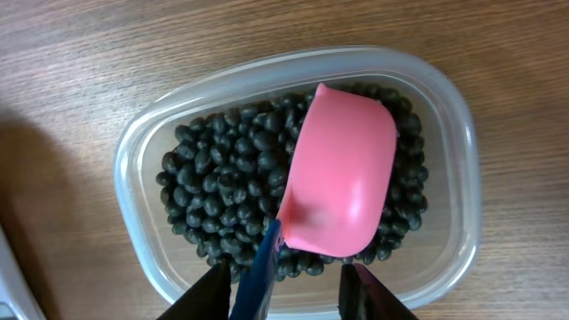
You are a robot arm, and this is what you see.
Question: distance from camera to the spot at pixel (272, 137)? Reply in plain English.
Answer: Looking through the camera, the spot at pixel (272, 137) is about 14.9 centimeters away.

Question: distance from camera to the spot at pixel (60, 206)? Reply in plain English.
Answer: Looking through the camera, the spot at pixel (60, 206) is about 24.8 centimeters away.

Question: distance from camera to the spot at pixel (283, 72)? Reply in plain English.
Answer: Looking through the camera, the spot at pixel (283, 72) is about 12.4 centimeters away.

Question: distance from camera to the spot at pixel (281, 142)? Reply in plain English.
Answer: Looking through the camera, the spot at pixel (281, 142) is about 14.9 centimeters away.

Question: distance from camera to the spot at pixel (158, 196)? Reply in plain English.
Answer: Looking through the camera, the spot at pixel (158, 196) is about 16.4 centimeters away.

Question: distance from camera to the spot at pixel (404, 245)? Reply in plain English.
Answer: Looking through the camera, the spot at pixel (404, 245) is about 20.8 centimeters away.

